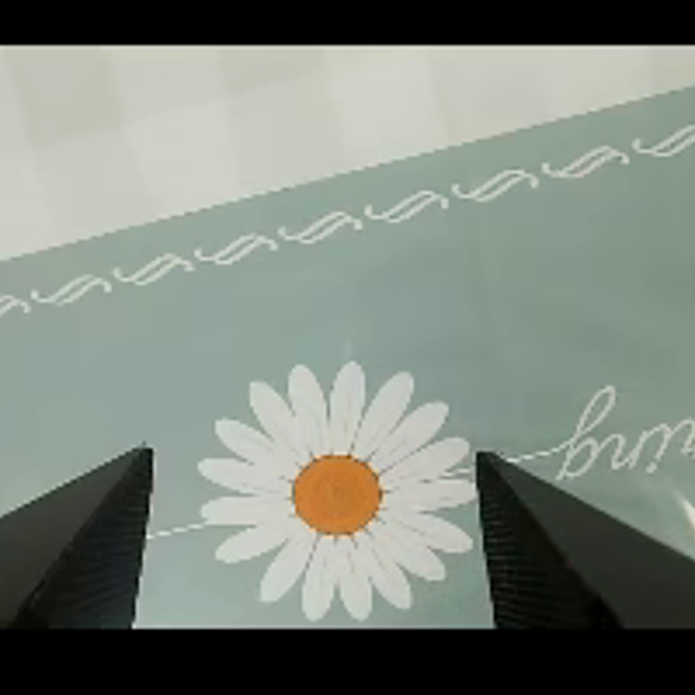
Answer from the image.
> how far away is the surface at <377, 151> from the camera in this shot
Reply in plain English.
It's about 322mm away.
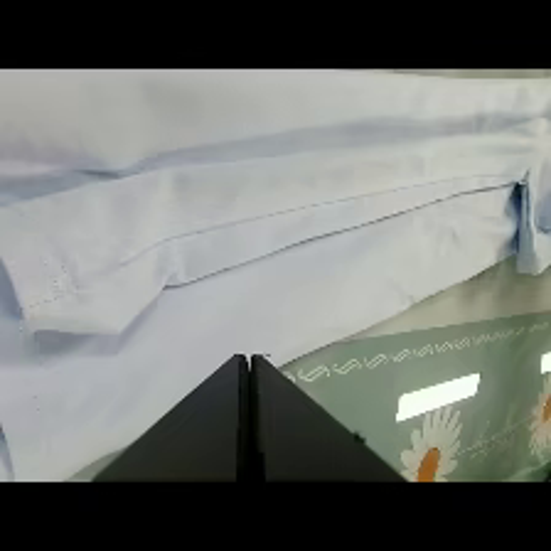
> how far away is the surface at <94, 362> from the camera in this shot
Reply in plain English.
It's about 257mm away.
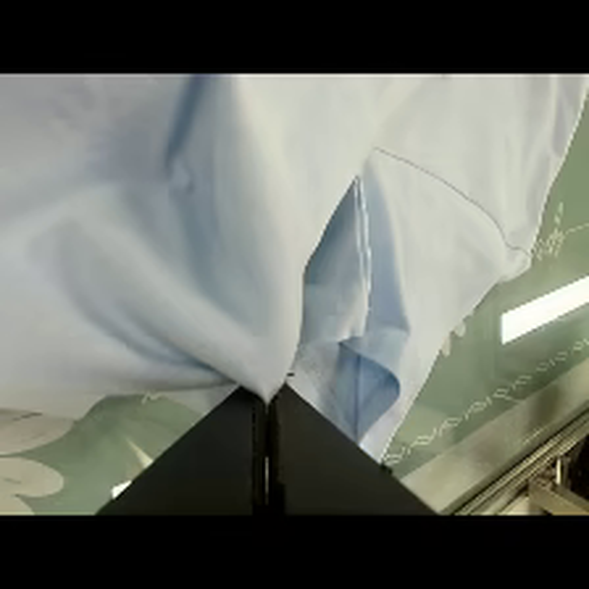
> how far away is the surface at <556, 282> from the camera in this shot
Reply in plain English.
It's about 544mm away.
